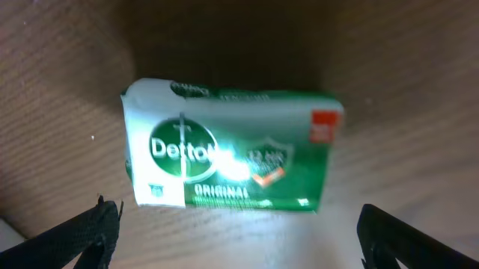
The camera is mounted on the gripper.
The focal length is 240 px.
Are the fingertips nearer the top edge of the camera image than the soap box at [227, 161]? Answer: No.
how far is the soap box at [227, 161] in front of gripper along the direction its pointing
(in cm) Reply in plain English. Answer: Something like 1.3 cm.
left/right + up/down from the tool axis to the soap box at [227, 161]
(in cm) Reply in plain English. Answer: 0.4 cm to the left and 2.0 cm up to line up with the soap box at [227, 161].
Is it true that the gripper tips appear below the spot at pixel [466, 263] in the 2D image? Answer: No.
